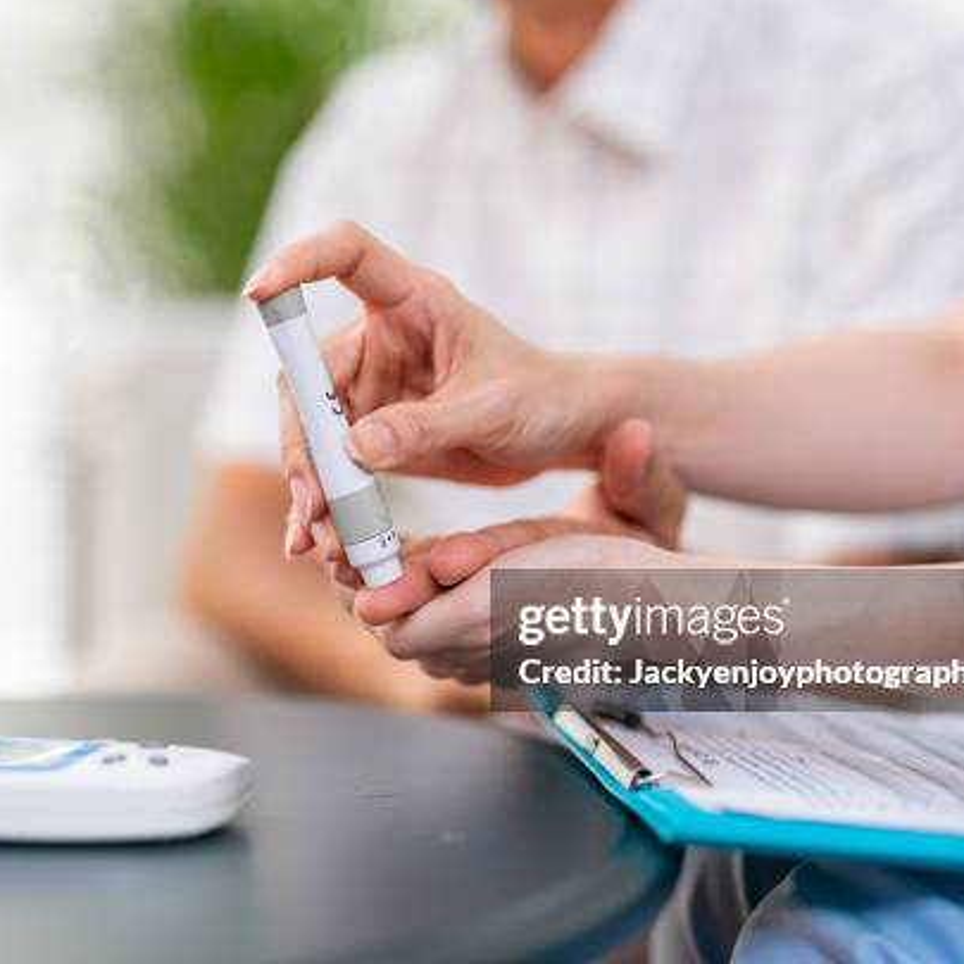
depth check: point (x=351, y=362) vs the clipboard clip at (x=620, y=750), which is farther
Point (x=351, y=362)
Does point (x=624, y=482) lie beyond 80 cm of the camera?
Yes
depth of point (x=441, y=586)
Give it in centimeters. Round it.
Approx. 93 cm
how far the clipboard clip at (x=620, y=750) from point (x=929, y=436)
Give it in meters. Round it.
Approx. 0.34 m
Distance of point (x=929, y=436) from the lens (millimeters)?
Approx. 1162 mm
